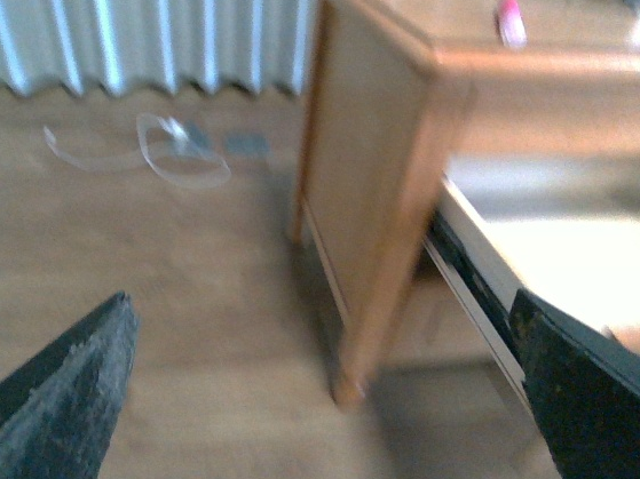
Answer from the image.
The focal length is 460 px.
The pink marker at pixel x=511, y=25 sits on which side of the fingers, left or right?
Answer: Right, I think.
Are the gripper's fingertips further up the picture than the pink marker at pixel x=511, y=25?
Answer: No.
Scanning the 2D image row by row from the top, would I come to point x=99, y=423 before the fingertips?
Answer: No.
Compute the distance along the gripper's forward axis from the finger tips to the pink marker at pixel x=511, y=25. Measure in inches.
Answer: Roughly 11.4 inches.
